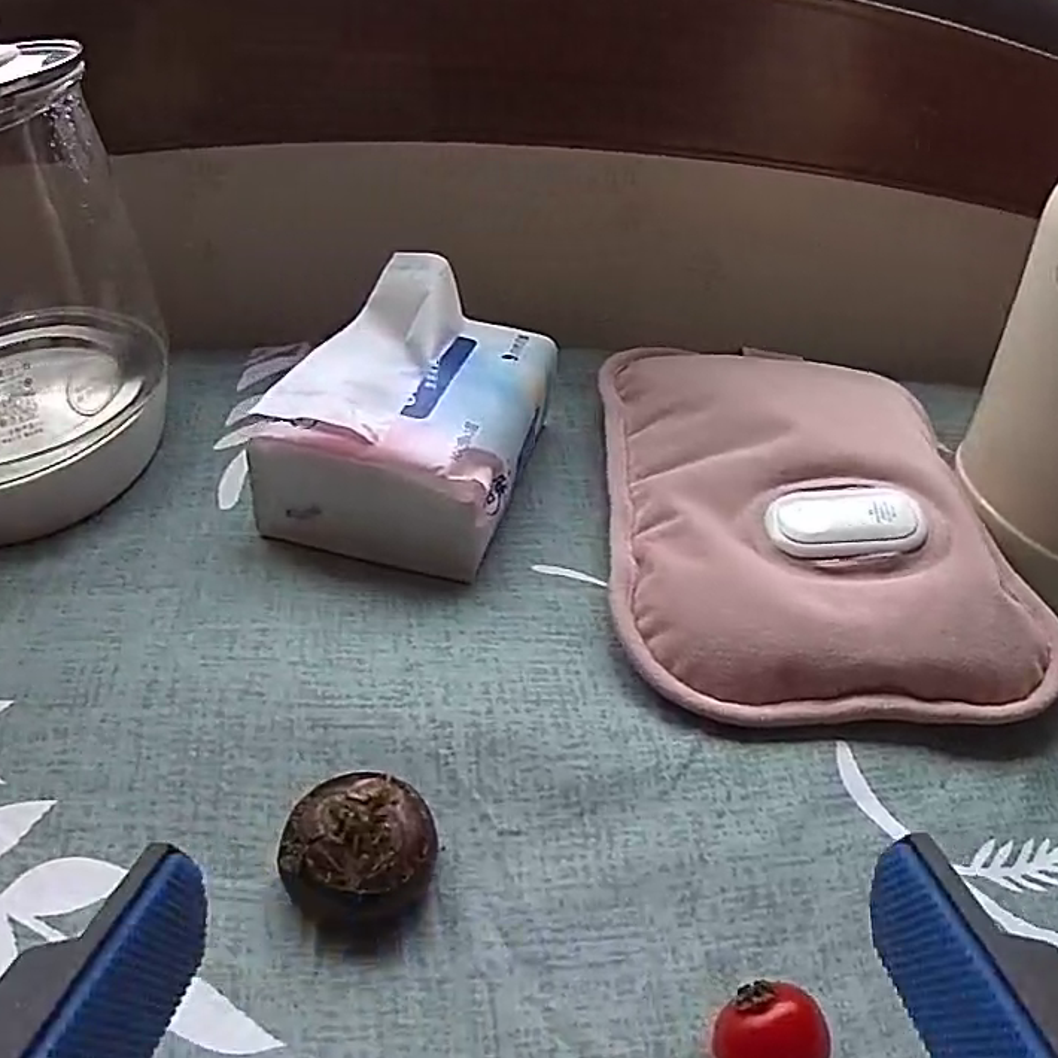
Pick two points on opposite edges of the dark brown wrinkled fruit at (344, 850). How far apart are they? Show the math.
Real size ≈ 4.2 cm
Edge pixels: (277, 850), (437, 850)
Size in the image = 437 − 277 = 160 px
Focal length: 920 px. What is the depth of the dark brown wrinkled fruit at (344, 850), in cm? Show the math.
Depth = focal length × real size / size in the image = 920 × 4.2 / 160 = 24.1 cm
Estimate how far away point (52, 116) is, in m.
0.273
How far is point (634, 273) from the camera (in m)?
0.522
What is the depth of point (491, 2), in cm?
41.7
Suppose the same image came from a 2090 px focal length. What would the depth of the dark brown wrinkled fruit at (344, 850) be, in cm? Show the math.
Depth = focal length × real size / size in the image = 2090 × 4.2 / 160 = 54.9 cm
